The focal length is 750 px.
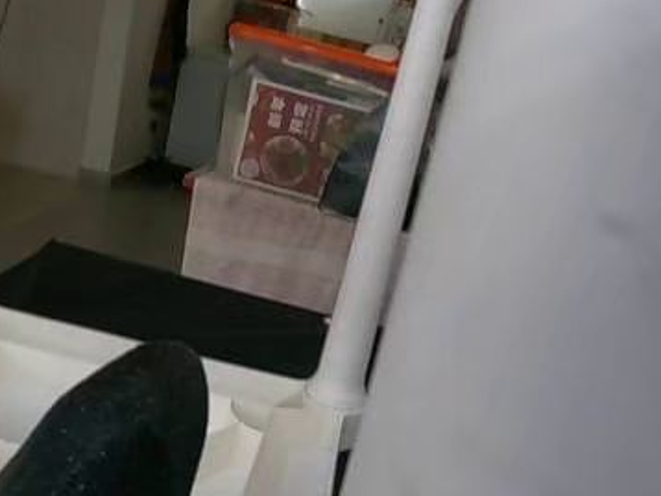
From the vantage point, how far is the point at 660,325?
0.208 feet

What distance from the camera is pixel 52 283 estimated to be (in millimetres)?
798

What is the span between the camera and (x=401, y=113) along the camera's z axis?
50.2 centimetres

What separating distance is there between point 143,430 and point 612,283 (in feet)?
0.159

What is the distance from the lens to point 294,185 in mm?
1357

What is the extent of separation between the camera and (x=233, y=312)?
2.707 ft

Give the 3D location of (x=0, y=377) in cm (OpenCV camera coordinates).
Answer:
(-22.3, 8.7, 52.0)

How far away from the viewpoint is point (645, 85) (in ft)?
0.209

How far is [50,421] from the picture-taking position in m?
0.079

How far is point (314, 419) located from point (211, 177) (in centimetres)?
89.2

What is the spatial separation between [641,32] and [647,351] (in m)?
0.028

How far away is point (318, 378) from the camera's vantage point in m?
0.552

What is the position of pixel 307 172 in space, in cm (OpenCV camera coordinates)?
(-4.1, -13.5, 134.7)

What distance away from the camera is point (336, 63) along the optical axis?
129.1 cm

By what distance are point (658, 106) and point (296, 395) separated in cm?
51.6

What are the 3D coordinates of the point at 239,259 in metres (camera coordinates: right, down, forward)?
(-0.167, 0.020, 1.393)
